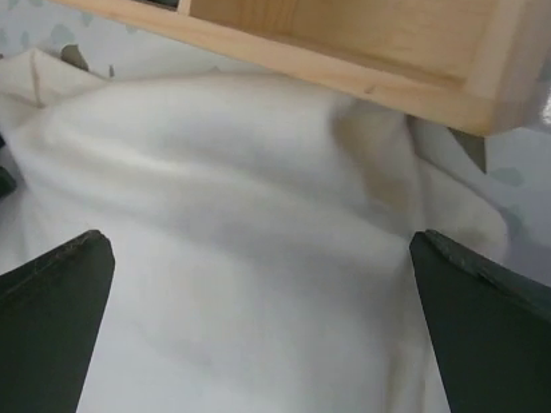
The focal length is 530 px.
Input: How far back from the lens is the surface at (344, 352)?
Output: 179 millimetres
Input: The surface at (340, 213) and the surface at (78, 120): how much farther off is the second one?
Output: 49 millimetres
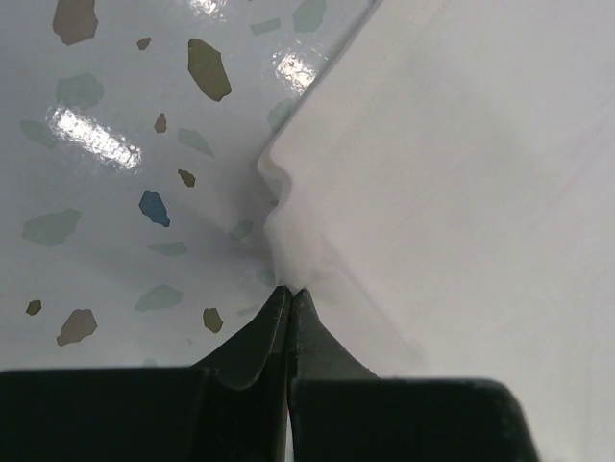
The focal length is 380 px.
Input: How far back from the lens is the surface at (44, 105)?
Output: 125 millimetres
